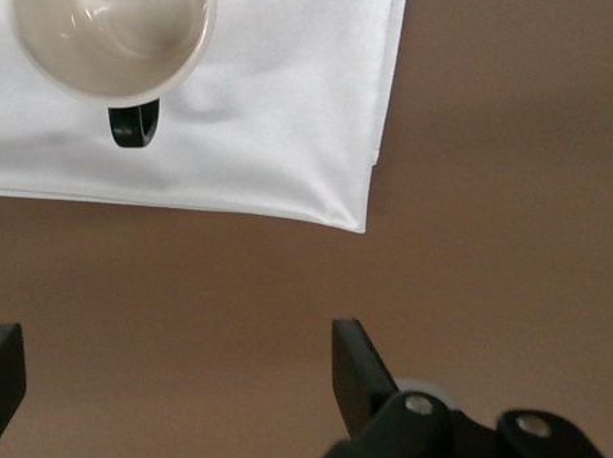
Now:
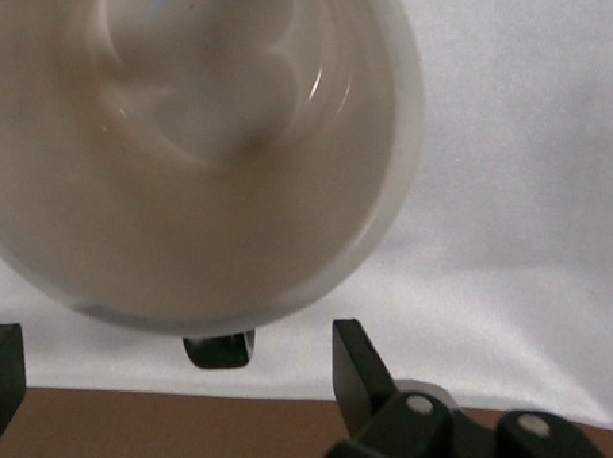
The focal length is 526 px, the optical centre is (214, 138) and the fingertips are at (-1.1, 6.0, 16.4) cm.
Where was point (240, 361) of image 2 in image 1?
[140, 141]
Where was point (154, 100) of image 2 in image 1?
[110, 13]
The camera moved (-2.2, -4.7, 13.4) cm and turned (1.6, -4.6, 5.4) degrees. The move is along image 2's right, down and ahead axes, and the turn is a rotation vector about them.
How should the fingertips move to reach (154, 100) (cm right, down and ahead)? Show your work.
Same point in image 1: (110, 13)
Lens distortion: small
With the camera's turn undone = (110, 13) rotated by (-1.6, 4.6, -5.4) degrees = (143, 38)
Shift in y = 38 - 100 = -62 px
Pixels from centre = 38 - 138 = -100 px
Depth = (focal length × move down - pixels from centre × move ahead) / shift = (526 × (-4.7) - (-100) × 13.4) / (-62) = (-2472.2 - (-1340)) / (-62) = -1132.2 / (-62) = 18.3 cm
Right of the camera = (x - centre x) × depth / focal length = (154 - 214) × 18.3 / 526 = -2.1 cm
Down from the camera = (y - centre y) × depth / focal length = (100 - 138) × 18.3 / 526 = -1.3 cm
Offset = (right, down, depth) - fingertips = (-2.1, -1.3, 18.3) - (-1.1, 6.0, 16.4) = (-1.0, -7.3, 1.9) cm
Between the fingers? no
